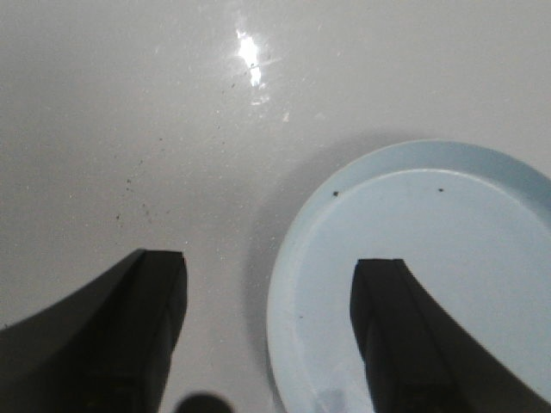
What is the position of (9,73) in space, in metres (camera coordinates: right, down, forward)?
(-0.153, -0.065, 0.244)

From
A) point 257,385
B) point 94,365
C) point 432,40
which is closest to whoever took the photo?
point 94,365

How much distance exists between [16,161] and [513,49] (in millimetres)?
302

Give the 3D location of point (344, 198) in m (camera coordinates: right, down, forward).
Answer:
(0.039, 0.006, 0.241)

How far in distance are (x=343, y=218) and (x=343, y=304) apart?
0.153ft

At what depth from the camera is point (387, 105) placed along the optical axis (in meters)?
0.25

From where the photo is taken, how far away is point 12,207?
230 mm

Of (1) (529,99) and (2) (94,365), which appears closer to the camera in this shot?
(2) (94,365)

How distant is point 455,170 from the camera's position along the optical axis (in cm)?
24.8

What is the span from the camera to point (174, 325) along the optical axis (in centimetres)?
10.1

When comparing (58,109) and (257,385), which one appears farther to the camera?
(58,109)

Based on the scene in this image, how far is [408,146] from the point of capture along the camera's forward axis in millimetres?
248

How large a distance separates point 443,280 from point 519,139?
9.7 centimetres

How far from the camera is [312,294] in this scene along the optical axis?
0.755 feet

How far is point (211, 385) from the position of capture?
0.718 ft

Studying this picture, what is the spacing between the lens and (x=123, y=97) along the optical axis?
0.805 ft

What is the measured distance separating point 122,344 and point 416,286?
0.07 m

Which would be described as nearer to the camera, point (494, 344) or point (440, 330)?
point (440, 330)

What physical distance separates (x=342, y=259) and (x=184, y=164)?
0.339ft

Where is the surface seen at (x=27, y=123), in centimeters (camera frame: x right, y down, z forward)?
(-13.9, -3.6, 23.9)

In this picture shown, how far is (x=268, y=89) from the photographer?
25.2cm

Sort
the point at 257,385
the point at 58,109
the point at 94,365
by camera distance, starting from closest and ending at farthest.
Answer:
the point at 94,365
the point at 257,385
the point at 58,109

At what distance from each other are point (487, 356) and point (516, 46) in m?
0.25
